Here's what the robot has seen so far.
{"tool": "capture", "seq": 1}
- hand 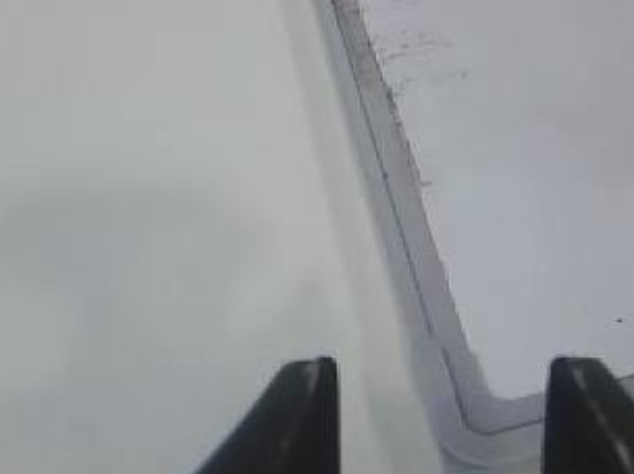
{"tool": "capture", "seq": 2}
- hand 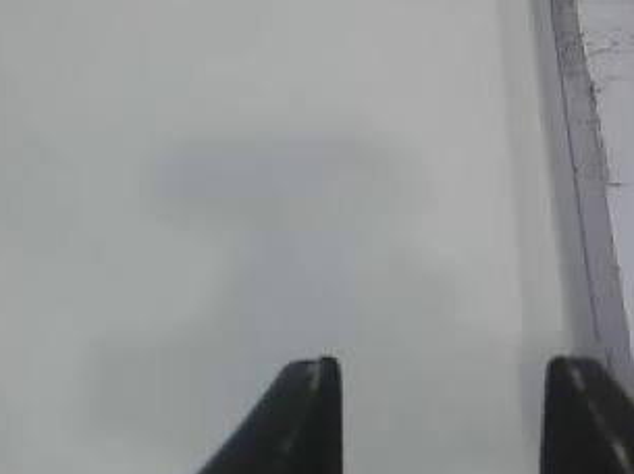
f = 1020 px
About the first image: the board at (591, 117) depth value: 382 mm.
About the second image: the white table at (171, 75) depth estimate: 442 mm.
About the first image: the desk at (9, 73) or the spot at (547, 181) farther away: The desk at (9, 73).
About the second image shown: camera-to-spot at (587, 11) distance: 416 mm.
